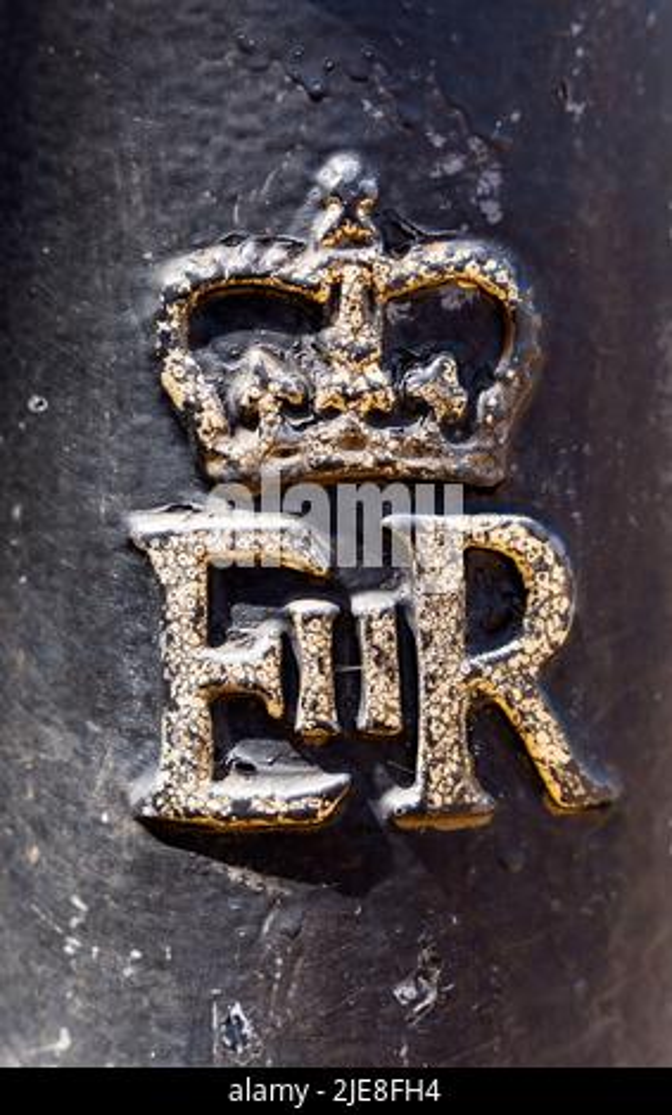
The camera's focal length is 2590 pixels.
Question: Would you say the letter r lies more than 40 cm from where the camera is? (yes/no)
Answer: Yes.

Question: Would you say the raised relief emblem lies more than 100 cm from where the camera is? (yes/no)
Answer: No.

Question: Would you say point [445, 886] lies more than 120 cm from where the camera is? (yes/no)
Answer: No.

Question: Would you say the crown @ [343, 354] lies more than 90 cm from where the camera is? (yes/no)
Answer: No.

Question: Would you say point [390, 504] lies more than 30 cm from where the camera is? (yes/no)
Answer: Yes.

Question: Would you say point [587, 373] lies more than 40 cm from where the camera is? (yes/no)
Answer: Yes.

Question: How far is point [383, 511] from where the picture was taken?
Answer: 61.7 cm.

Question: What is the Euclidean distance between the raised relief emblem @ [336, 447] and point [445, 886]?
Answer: 11.0 cm.

